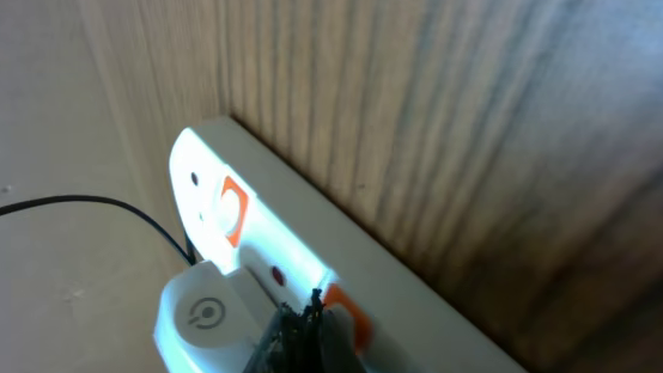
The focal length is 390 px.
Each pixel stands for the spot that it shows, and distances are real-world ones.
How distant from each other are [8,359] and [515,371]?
64.7 centimetres

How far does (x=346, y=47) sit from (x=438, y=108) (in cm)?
2.9

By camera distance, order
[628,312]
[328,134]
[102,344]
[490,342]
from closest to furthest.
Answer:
[628,312], [490,342], [328,134], [102,344]

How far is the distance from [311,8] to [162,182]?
254mm

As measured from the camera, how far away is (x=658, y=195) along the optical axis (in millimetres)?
56

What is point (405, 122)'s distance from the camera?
0.087 m

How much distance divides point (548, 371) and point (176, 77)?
0.189 meters

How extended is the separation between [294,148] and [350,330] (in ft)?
0.197

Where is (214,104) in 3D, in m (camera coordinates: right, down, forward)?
(-0.051, -0.036, 0.167)

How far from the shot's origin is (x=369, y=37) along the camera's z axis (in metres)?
0.086

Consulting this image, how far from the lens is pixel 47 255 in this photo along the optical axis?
43.8 cm

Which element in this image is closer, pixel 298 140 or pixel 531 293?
pixel 531 293

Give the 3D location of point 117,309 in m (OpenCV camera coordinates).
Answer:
(-0.320, 0.183, 0.563)

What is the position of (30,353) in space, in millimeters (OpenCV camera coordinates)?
(-411, 228, 507)

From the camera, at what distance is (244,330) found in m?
0.102

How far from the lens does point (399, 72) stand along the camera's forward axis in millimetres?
83

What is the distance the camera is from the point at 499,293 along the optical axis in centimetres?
8.4

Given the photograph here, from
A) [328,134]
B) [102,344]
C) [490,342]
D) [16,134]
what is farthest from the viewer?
[102,344]

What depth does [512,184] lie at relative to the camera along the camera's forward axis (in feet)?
0.238

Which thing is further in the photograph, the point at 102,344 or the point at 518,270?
the point at 102,344

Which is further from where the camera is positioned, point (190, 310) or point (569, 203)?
point (190, 310)

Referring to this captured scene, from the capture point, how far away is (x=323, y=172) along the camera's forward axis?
0.391 feet

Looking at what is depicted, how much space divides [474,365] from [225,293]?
0.067m
